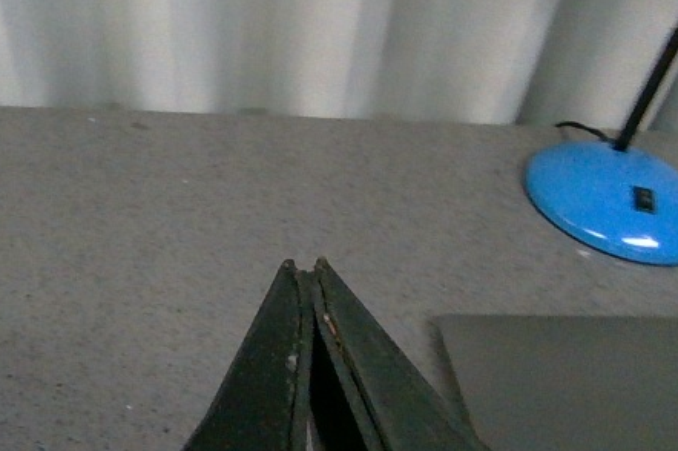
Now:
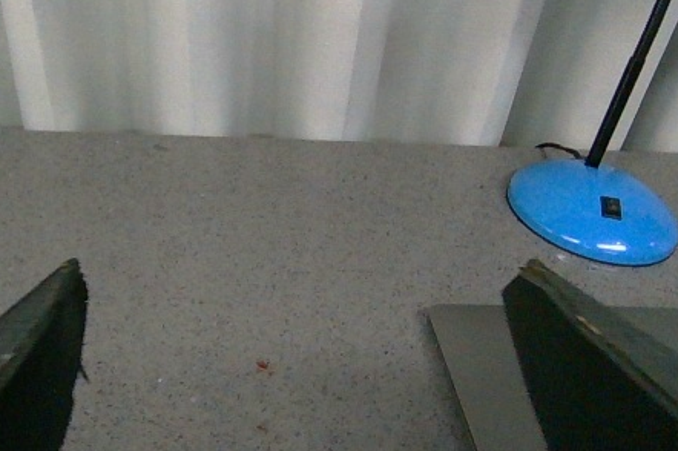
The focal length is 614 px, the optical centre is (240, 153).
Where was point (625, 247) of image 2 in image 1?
[656, 244]
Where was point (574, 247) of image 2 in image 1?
[599, 243]
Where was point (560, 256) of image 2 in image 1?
[583, 253]
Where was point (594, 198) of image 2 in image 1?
[622, 187]
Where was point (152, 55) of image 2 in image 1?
[129, 23]
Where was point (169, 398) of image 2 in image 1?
[138, 429]
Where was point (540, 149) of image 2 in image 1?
[560, 129]
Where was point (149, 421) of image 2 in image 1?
out of view
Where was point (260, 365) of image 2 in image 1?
hidden
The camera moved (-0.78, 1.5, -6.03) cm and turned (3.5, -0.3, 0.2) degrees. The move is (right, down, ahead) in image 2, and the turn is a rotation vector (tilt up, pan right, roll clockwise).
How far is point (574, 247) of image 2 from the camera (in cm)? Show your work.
In image 1: (599, 243)
Lens distortion: small
Corrected for the turn = (599, 243) rotated by (-3.5, 0.3, -0.2) degrees = (608, 281)
Disparity in x = 608 − 574 = 34 px
Pixels from centre = 608 − 240 = 368 px
Depth = (focal length × move right − pixels from centre × move ahead) / disparity = (614 × (-0.78) − 368 × (-6.03)) / 34 = (-478.92 − (-2219.04)) / 34 = 1740.12 / 34 = 51.2 cm
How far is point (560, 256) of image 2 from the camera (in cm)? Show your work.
In image 1: (583, 253)
Lens distortion: small
Corrected for the turn = (583, 253) rotated by (-3.5, 0.3, -0.2) degrees = (592, 291)
Disparity in y = 291 − 256 = 35 px
Pixels from centre = 291 − 153 = 138 px
Depth = (focal length × move down − pixels from centre × move ahead) / disparity = (614 × 1.5 − 138 × (-6.03)) / 35 = (921 − (-832.14)) / 35 = 1753.14 / 35 = 50.1 cm
